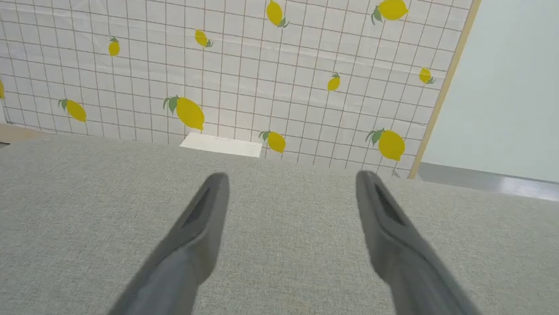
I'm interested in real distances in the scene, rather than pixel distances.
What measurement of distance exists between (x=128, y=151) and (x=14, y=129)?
2.953 feet

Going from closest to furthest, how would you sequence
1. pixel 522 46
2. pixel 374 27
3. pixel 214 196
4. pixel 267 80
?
pixel 214 196 < pixel 374 27 < pixel 267 80 < pixel 522 46

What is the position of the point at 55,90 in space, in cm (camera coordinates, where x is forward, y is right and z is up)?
(95.2, -66.2, 20.0)

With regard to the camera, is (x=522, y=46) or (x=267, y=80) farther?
(x=522, y=46)

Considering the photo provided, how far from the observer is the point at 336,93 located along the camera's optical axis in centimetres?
91.0

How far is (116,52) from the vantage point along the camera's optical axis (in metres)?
0.887

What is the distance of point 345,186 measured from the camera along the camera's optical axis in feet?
1.339

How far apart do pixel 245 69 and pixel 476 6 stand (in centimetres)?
60.0

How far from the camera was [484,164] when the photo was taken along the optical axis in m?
1.206

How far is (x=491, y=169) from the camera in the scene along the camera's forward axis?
1.217 metres

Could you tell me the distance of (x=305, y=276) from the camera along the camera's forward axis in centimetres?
26.0

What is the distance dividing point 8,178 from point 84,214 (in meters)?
0.122

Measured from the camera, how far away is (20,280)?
226mm

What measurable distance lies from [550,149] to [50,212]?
1.491 m

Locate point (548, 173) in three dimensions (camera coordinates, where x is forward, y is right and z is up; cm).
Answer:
(121.5, 102.8, -6.1)

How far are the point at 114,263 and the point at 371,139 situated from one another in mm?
836

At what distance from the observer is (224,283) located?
24.5cm

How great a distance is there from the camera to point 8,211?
291 millimetres

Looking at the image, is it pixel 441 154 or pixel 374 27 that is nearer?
pixel 374 27

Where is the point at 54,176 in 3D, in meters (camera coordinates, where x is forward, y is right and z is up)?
(0.348, -0.243, -0.020)

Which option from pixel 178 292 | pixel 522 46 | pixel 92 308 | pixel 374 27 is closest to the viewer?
pixel 178 292

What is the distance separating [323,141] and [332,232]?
0.684 metres

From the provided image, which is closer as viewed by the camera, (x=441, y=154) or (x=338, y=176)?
(x=338, y=176)
